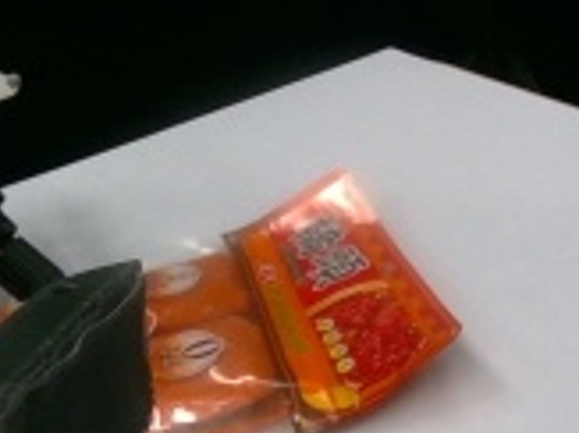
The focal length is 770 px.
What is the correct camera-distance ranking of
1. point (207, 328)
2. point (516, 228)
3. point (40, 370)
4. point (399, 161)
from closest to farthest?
point (40, 370)
point (207, 328)
point (516, 228)
point (399, 161)

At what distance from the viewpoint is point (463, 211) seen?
0.49 metres

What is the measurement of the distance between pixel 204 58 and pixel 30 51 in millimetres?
295

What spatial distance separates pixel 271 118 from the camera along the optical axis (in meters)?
0.66

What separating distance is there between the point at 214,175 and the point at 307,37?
96.9 cm

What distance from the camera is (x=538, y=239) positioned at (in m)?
0.45

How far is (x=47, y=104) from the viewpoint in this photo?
1241mm

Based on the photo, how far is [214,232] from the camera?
509mm

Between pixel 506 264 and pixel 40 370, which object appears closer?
pixel 40 370

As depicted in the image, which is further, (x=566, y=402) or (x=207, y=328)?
(x=207, y=328)

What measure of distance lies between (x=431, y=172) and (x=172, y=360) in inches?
9.35

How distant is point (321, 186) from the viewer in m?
0.45

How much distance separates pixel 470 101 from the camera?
0.63 meters

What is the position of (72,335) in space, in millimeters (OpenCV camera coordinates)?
(-22, 12, 82)

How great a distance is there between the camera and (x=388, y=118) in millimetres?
623

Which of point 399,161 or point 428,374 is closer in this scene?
point 428,374

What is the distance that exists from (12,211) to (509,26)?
1331 mm

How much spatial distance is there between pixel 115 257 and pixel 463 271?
0.720ft

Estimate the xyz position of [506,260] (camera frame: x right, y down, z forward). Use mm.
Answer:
(124, 25, 431)

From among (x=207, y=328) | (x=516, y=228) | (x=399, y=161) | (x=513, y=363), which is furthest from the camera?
(x=399, y=161)

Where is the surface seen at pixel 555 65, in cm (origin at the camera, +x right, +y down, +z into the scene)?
(57.2, -32.3, 162.9)

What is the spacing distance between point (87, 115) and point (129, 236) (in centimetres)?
80.8

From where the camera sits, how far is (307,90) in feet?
2.30
